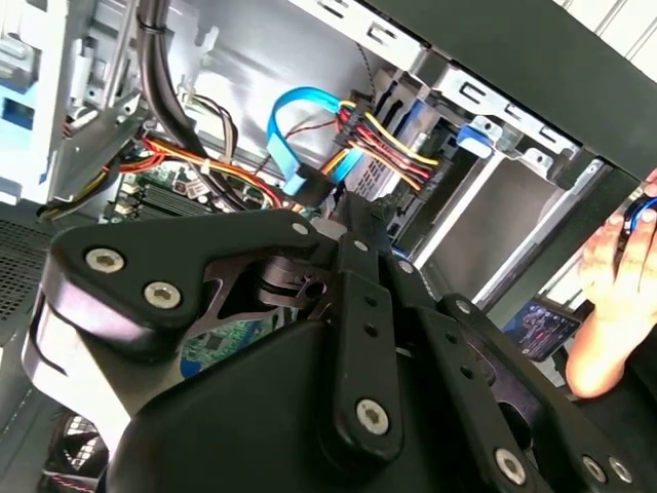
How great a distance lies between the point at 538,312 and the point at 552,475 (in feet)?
1.462

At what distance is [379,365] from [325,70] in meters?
0.293

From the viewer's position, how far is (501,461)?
6.5cm

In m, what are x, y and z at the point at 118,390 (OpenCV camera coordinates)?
(-0.033, 0.023, 0.064)

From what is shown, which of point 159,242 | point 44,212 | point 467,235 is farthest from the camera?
point 44,212

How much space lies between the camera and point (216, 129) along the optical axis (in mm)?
337

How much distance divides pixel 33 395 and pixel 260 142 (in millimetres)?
296

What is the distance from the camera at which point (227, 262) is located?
92mm

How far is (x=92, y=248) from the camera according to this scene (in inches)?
2.84

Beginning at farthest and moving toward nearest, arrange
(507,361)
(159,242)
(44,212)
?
(44,212) → (507,361) → (159,242)

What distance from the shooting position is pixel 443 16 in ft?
0.502

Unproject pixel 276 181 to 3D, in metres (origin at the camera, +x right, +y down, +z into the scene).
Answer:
(-0.045, -0.056, 0.364)

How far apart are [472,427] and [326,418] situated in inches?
1.03

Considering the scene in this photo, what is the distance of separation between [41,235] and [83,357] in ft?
1.010

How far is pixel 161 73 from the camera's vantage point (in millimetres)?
194

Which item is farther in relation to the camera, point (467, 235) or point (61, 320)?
point (467, 235)

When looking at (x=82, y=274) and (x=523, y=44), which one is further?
(x=523, y=44)

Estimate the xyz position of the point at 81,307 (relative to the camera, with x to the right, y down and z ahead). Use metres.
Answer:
(-0.040, 0.010, 0.066)

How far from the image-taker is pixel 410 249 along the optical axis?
23.1 centimetres

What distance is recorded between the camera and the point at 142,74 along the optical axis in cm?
19.2

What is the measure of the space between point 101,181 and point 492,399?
1.089 ft

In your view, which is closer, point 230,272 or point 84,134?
point 230,272

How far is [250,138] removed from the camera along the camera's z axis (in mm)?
344
